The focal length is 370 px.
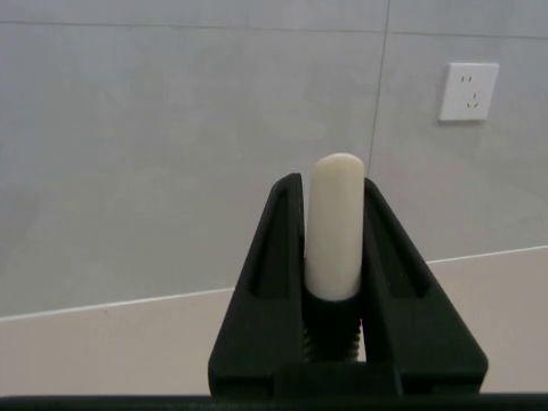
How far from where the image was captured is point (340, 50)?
454 mm

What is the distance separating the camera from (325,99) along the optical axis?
1.572 feet

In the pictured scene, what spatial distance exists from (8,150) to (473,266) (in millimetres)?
721

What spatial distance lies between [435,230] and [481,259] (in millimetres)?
125

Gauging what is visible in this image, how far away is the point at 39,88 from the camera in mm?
418

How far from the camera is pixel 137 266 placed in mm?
542

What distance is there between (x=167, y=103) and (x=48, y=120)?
0.132 meters

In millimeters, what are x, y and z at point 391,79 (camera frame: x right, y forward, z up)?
(154, 481, 166)

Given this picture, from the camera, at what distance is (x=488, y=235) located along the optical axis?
0.668 m

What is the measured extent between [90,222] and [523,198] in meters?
0.707

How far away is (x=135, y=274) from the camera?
0.547m

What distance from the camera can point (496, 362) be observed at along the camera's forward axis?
0.470 metres

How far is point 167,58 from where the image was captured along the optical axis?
425 mm

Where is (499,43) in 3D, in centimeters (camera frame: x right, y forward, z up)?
(30.8, 48.7, 22.1)

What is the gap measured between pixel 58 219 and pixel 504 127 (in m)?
0.653

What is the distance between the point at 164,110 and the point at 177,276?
248mm

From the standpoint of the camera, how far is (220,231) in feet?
1.778

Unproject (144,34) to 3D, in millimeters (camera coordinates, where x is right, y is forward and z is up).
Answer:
(-140, 411, 185)
